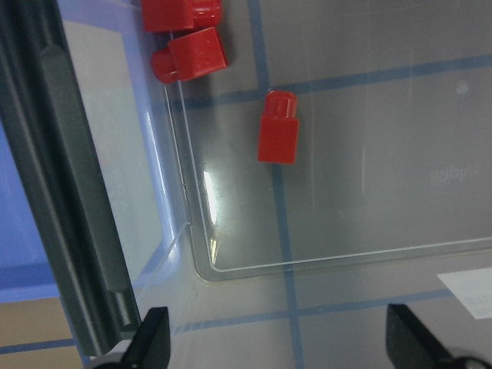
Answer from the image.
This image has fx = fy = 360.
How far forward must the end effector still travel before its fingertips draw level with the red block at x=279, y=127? About 139 millimetres.
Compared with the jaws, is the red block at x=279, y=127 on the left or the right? Easy: right.
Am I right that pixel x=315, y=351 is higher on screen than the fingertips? No.
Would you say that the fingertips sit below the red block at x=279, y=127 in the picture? Yes.
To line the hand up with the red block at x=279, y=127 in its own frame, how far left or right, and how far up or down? The gripper should go 12 millimetres right and 90 millimetres up.
